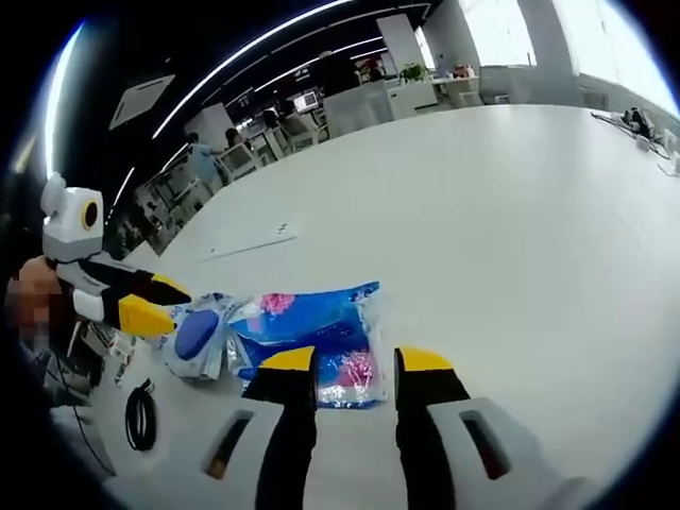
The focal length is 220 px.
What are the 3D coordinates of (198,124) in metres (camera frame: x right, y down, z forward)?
(-3.703, -2.961, 3.840)

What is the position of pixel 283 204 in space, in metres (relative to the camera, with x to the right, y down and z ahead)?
(-0.142, -0.089, 0.443)

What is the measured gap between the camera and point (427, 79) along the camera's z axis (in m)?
2.386

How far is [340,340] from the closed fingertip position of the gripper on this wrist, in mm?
36

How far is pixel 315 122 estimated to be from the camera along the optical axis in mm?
2440

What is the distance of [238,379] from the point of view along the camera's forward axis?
169 mm

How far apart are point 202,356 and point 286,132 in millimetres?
2843

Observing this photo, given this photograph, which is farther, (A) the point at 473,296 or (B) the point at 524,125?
(B) the point at 524,125

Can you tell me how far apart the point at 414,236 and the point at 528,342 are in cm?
15.7

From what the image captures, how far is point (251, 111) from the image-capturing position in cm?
270.3

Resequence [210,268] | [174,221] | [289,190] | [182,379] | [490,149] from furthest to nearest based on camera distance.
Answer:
[174,221] > [289,190] > [210,268] > [490,149] > [182,379]

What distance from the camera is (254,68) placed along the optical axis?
3.620m

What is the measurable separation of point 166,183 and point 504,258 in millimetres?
5776

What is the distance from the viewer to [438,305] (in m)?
0.165

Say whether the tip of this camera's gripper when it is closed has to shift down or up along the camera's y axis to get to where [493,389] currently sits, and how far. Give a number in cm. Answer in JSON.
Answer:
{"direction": "down", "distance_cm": 3.5}

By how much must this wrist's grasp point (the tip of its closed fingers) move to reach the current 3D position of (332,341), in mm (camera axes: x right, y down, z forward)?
(-26, 14, 28)

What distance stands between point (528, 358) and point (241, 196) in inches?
30.80

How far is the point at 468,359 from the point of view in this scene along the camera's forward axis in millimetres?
124

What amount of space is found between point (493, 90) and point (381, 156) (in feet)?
7.966

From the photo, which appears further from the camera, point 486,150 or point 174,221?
point 174,221

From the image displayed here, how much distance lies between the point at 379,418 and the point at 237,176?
3221 millimetres

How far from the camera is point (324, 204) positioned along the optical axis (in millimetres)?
370

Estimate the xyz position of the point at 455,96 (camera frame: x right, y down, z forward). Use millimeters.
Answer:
(1396, -2052, 2284)

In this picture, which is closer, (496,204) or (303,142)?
(496,204)

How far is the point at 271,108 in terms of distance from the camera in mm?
2736

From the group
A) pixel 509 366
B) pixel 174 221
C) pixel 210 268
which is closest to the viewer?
pixel 509 366

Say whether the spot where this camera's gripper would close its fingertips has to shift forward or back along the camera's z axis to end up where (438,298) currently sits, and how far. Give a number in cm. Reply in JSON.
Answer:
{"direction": "forward", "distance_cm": 4.2}
